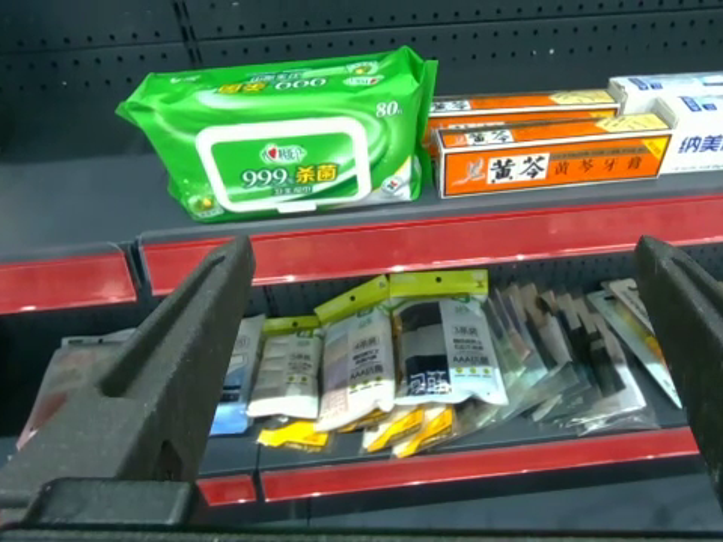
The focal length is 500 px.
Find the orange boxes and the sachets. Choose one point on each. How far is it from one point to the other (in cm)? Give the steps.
Orange boxes: pixel (549, 151), depth: about 41.5 cm
Sachets: pixel (374, 362), depth: about 78.7 cm
Difference across the image: about 29.8 cm
Depth difference = 78.7 - 41.5 = 37.2 cm
Total distance = sqrt(difference across the image^2 + depth difference^2) = sqrt(29.8^2 + 37.2^2) = 47.7 cm
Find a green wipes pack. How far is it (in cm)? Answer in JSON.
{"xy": [285, 128], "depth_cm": 35.0}
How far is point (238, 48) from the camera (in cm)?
58.3
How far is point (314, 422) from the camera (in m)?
0.781
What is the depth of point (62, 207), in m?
0.431
